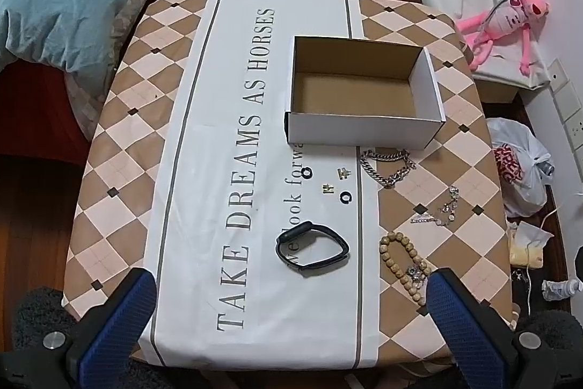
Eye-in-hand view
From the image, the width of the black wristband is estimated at 6.9 centimeters.
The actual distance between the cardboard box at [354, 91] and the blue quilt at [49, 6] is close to 49.7 centimeters.
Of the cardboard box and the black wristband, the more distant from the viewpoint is the cardboard box.
